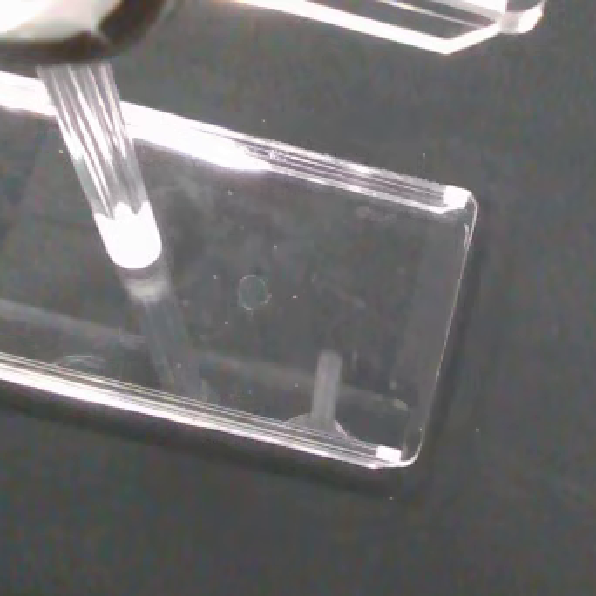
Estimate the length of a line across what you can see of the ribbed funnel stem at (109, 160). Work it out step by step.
Physical size: about 1.6 cm
Edges: (77, 173), (134, 152)
Apparent size = sqrt((134 - 77)^2 + (173 - 152)^2) = 61 px
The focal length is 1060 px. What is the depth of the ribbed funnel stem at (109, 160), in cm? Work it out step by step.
Distance = focal length * physical size / apparent size = 1060 * 1.6 / 61 = 27.8 cm
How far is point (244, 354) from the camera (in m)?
0.328
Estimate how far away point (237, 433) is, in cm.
32.0
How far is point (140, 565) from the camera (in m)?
0.304
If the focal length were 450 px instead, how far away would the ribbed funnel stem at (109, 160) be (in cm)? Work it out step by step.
Distance = focal length * physical size / apparent size = 450 * 1.6 / 61 = 11.8 cm
